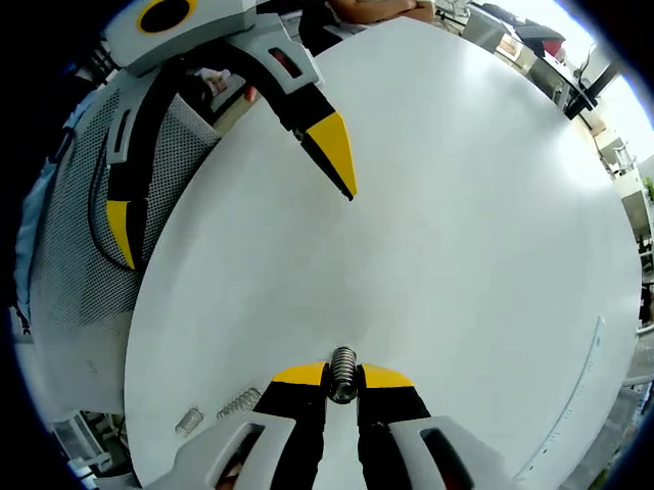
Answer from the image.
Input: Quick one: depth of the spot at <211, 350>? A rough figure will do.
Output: 15 centimetres
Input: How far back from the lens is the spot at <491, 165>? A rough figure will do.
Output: 16 centimetres
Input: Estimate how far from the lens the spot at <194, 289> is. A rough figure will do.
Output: 15 centimetres
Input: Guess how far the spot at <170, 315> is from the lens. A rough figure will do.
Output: 15 centimetres
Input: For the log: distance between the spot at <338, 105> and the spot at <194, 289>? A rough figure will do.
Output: 22 centimetres
